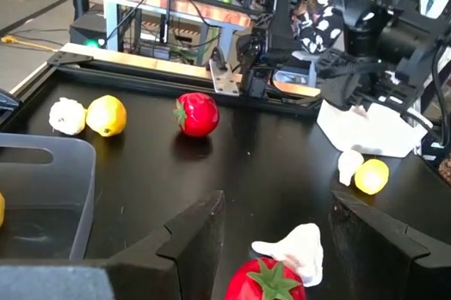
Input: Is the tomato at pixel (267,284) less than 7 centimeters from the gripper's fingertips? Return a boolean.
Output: False
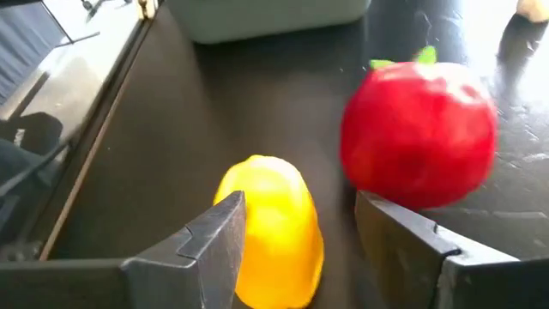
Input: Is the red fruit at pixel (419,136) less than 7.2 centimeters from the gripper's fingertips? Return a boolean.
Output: True
